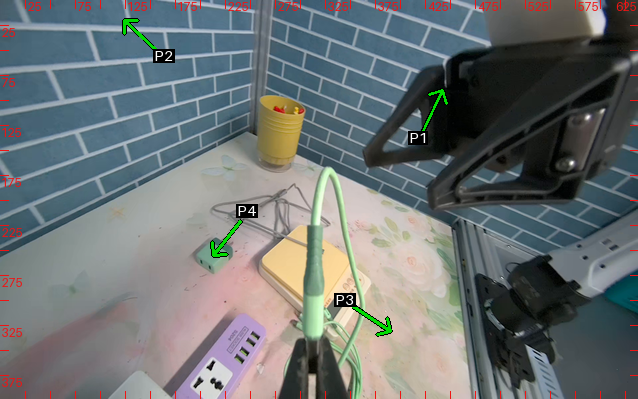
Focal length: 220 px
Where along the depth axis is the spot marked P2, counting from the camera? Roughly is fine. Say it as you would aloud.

thirty-five centimetres

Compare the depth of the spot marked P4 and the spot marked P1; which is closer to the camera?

the spot marked P1

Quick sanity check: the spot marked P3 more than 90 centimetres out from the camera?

no

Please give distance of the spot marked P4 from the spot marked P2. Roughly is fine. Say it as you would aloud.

thirty-seven centimetres

